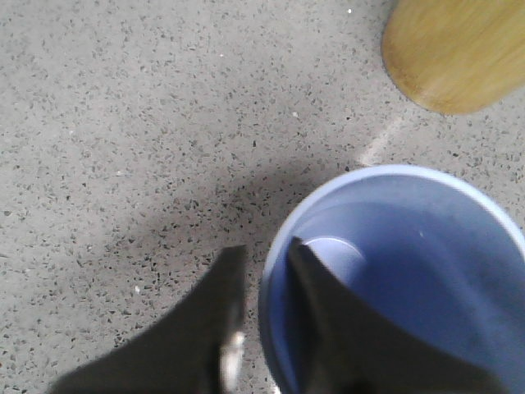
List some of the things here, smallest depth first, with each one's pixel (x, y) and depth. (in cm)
- blue cup: [426, 249], 14.9 cm
- yellow cup: [450, 57], 18.4 cm

